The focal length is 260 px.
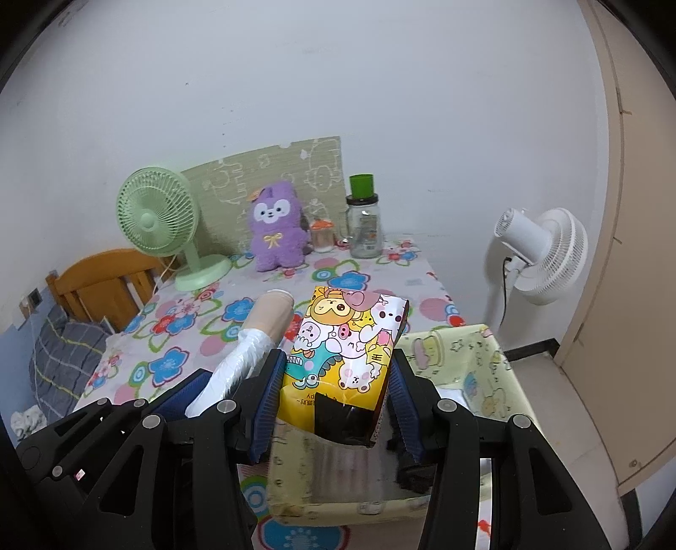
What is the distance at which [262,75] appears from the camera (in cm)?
47.2

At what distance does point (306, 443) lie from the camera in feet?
0.655

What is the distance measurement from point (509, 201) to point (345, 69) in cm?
61.1

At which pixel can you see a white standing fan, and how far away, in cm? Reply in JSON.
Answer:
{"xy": [545, 254], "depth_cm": 51.5}

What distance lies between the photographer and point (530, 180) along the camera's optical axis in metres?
0.602

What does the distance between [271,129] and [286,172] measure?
0.414ft

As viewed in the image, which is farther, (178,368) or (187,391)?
(178,368)

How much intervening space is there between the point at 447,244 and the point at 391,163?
29.6cm

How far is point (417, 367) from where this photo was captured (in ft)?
0.811

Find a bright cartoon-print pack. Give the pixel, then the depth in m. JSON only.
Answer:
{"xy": [347, 351], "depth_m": 0.113}

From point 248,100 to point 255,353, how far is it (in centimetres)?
66.7

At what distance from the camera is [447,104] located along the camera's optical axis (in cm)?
51.2

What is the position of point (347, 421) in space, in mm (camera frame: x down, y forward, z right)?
(54, 99, 5)

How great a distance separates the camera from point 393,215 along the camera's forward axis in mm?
688

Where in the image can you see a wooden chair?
(102, 279)

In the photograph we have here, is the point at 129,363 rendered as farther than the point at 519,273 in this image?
No

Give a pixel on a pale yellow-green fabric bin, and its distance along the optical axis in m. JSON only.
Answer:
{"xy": [478, 360], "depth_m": 0.231}

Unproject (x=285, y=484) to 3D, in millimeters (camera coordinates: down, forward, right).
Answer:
(129, 136, -34)

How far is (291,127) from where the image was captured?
55.9 cm

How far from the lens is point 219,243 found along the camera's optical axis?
0.721m

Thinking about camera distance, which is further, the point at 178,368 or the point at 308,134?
the point at 308,134
